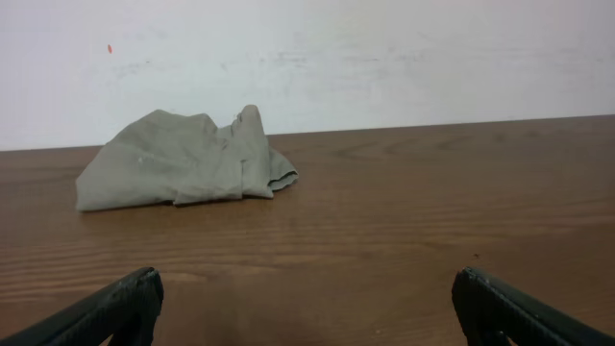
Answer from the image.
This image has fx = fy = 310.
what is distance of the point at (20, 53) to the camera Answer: Approx. 48.3 cm
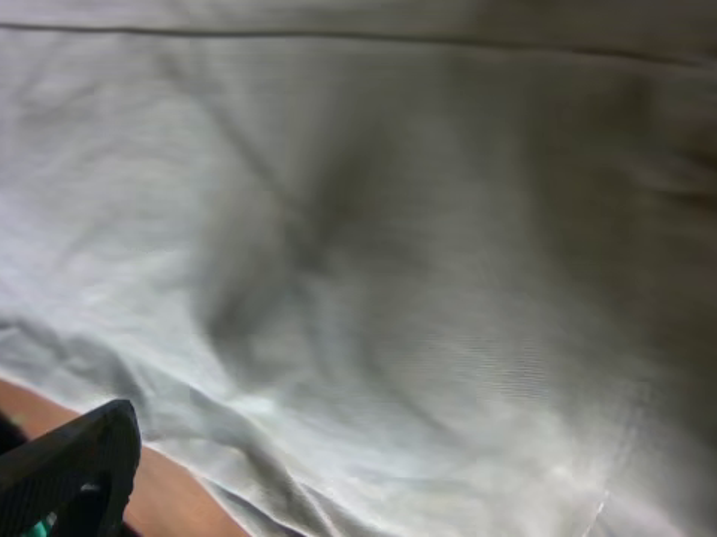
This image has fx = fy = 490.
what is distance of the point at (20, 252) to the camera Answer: Approx. 21.3 cm
